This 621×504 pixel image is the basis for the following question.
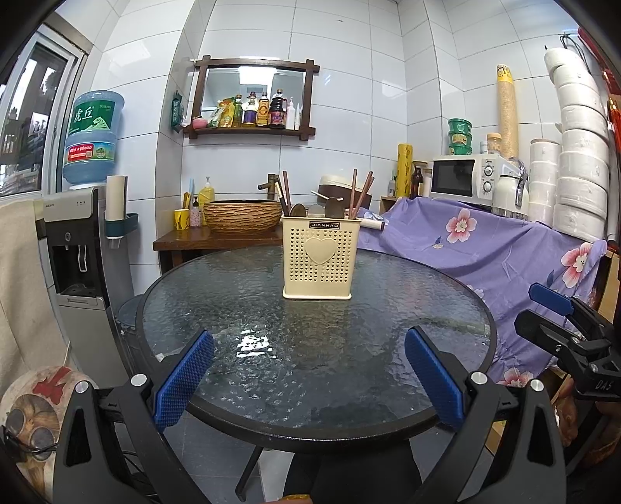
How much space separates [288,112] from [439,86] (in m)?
0.98

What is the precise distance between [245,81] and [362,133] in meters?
0.84

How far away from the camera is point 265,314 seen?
0.39m

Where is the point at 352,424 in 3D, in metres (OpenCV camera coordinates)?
(0.040, 0.156, 0.186)

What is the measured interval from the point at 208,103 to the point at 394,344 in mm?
1533

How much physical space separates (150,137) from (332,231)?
954 mm

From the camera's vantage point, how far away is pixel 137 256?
89.8 centimetres

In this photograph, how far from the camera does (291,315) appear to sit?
15.53 inches

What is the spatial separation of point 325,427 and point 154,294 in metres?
0.42

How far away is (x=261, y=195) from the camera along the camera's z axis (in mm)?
1361

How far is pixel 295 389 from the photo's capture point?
0.23 m

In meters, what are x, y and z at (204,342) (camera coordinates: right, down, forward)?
(-0.050, 0.039, 0.100)

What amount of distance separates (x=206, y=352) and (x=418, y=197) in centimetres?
132.4

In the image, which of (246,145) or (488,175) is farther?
(246,145)

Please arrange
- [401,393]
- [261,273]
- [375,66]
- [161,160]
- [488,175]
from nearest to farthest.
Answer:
[401,393]
[261,273]
[488,175]
[161,160]
[375,66]

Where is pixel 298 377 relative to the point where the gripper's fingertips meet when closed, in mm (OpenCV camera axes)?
(-14, 100, 123)

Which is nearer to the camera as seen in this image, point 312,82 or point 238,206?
point 238,206

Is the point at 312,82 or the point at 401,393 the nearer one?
the point at 401,393

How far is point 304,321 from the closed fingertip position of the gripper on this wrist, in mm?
256

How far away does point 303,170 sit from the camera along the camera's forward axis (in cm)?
138.2

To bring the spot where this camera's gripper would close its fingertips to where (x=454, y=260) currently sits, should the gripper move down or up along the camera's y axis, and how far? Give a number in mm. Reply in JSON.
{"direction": "up", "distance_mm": 37}

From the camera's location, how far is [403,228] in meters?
1.09

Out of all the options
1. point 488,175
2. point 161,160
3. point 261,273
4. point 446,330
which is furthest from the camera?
point 161,160

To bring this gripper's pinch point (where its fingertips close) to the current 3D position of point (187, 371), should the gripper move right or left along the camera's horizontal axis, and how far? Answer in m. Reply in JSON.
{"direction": "left", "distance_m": 0.051}

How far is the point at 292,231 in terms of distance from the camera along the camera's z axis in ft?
1.36

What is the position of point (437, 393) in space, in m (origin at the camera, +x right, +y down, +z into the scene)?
(0.049, 0.051, 0.071)

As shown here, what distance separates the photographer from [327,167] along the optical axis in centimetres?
141.0
